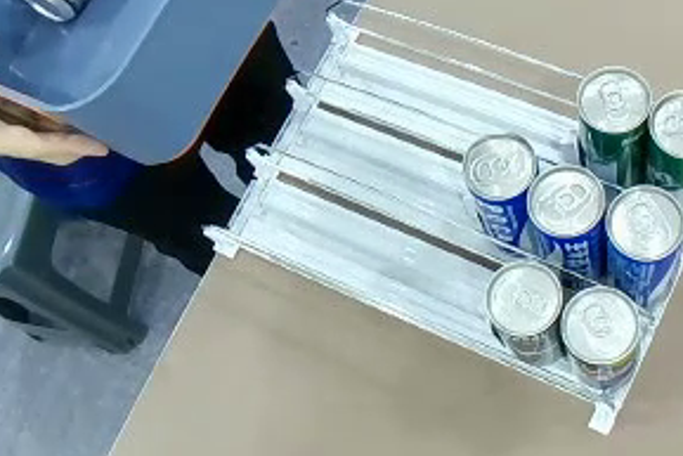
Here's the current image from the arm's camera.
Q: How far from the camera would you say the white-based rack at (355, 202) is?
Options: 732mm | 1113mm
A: 732mm
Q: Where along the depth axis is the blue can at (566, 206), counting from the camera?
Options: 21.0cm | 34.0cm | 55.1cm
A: 55.1cm
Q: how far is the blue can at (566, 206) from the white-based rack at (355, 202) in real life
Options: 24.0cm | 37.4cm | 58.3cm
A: 24.0cm
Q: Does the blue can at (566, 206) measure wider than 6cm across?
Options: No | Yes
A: No
